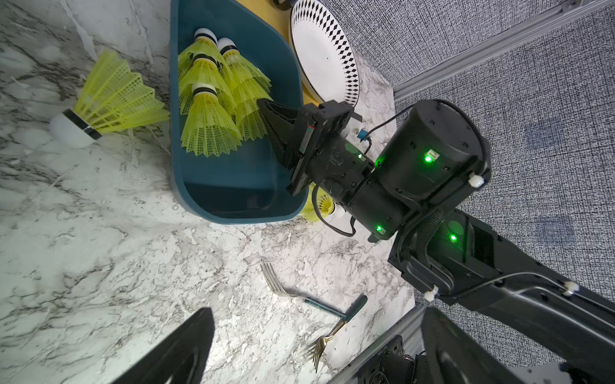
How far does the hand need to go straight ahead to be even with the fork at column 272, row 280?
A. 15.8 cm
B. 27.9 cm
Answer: A.
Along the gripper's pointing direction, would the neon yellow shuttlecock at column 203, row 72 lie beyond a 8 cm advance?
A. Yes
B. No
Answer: A.
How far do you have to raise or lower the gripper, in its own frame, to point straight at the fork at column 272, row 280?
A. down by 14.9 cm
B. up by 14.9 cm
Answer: A.
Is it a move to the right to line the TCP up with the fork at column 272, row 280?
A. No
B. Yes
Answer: A.
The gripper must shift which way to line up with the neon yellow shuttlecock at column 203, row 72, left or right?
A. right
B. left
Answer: B.
